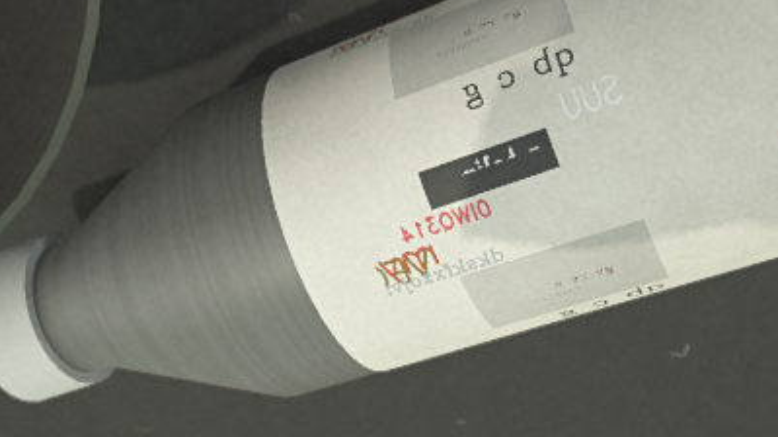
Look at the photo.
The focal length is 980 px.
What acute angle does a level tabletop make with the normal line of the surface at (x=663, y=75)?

51 degrees

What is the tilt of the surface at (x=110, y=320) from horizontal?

30 degrees

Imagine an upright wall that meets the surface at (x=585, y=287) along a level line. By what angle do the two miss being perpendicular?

19 degrees

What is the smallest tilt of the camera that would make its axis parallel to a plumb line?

38 degrees

